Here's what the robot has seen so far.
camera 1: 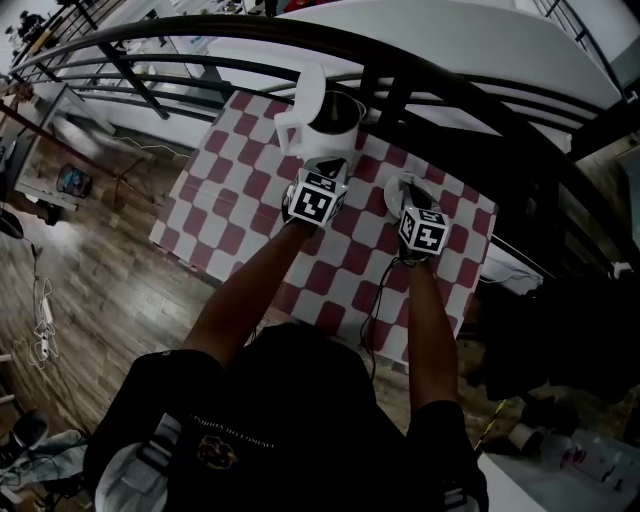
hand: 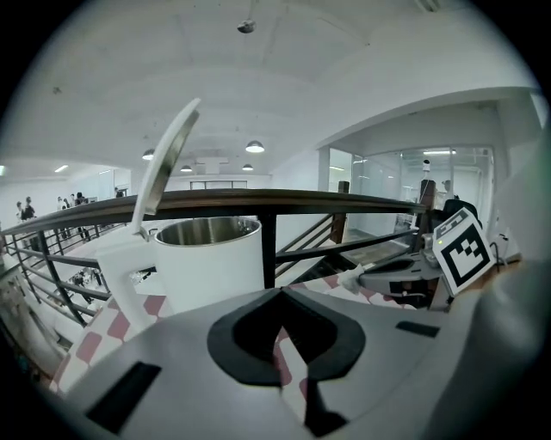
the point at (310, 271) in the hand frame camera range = 7 feet
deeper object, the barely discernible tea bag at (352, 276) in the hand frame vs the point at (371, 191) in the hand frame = the point at (371, 191) in the hand frame
